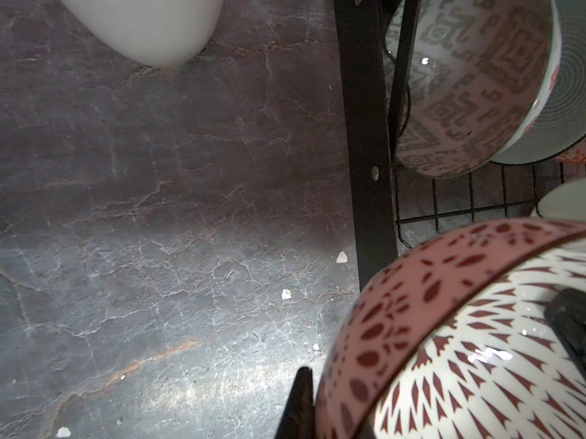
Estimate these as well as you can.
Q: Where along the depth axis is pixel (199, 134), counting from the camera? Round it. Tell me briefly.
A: Approximately 21 cm.
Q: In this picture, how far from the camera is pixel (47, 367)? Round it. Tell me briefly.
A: 19 cm, roughly.
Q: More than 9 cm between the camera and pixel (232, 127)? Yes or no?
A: yes
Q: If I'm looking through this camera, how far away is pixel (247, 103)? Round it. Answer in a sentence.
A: The camera is 21 cm from pixel (247, 103).
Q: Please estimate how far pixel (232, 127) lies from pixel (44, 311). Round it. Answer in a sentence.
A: I get 15 cm.
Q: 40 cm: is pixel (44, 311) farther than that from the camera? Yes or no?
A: no
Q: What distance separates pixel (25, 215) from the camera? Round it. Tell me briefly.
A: Estimated at 19 cm.
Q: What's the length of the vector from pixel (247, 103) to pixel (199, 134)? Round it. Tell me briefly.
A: approx 4 cm
